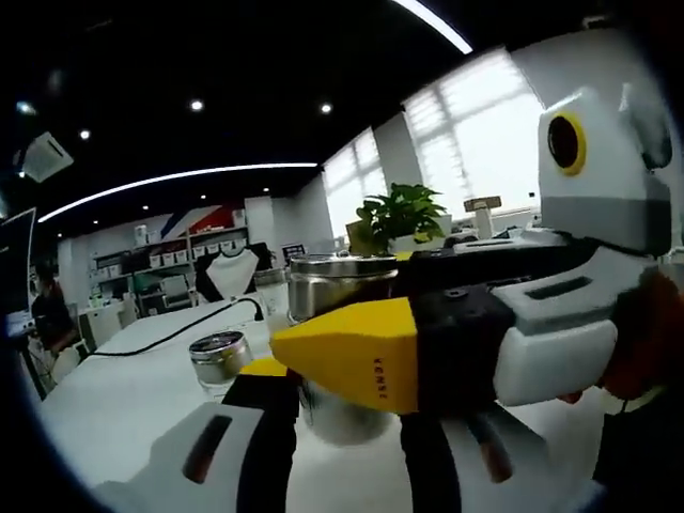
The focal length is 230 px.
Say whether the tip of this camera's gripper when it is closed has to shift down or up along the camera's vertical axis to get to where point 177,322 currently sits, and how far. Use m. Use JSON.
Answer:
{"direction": "down", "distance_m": 0.178}

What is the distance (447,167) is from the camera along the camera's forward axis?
2.252 m

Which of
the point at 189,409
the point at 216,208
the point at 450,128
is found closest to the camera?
the point at 189,409

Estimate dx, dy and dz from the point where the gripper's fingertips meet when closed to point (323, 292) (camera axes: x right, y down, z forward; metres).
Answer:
(-0.006, -0.038, -0.052)

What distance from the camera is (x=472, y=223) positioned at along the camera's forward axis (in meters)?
1.652

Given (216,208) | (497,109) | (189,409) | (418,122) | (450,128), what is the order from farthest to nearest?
1. (216,208)
2. (418,122)
3. (450,128)
4. (497,109)
5. (189,409)

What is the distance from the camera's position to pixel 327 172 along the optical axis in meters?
4.313

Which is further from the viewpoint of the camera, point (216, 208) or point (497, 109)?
point (216, 208)

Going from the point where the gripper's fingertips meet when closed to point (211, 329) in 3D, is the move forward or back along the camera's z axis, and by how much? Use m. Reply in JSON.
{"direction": "forward", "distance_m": 0.336}

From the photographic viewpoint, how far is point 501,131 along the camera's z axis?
160.1 cm

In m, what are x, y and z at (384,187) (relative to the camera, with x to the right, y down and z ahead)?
(0.509, -0.980, 3.147)

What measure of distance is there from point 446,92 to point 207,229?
16.777 feet

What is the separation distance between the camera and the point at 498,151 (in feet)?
5.581

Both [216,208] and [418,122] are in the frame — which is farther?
[216,208]

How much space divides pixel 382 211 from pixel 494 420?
93.4 centimetres

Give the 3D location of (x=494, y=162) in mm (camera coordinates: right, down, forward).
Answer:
(1457, -923, 1779)

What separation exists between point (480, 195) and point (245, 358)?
246.2cm

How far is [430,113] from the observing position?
7.298ft

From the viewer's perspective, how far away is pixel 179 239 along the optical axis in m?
3.937

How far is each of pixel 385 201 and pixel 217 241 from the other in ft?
15.149

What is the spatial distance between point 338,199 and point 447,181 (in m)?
2.297

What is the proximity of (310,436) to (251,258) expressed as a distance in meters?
1.149

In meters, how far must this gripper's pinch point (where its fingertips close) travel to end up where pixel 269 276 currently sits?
0.224

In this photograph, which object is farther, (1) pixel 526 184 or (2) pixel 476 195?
(2) pixel 476 195

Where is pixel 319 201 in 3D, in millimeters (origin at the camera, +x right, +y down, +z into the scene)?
(-649, -1152, 4724)

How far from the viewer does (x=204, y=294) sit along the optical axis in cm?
101.3

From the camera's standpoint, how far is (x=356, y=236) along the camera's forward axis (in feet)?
3.814
